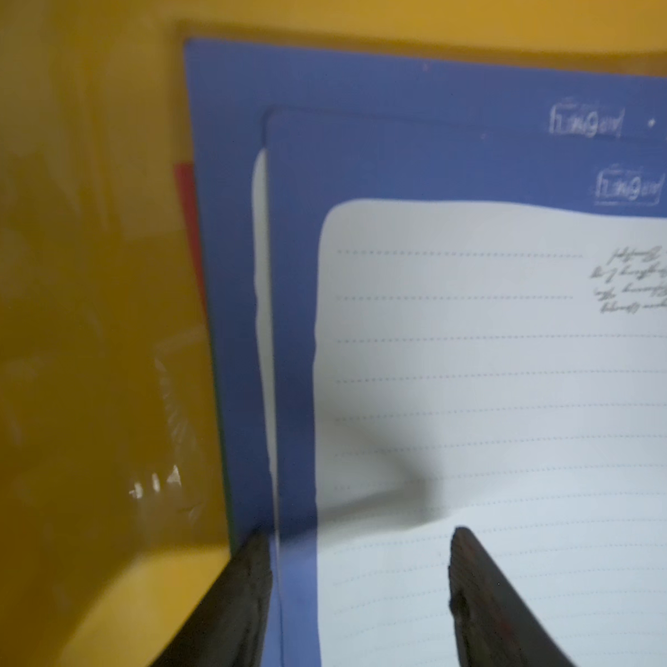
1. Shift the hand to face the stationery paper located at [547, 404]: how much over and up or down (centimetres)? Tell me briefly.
You'd go 4.7 centimetres to the right and 3.0 centimetres up.
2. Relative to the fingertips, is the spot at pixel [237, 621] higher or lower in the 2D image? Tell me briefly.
In the 2D image, the spot at pixel [237, 621] appears lower than the fingertips.
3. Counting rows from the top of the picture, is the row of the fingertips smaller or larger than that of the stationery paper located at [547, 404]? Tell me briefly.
The row number is larger for the fingertips.
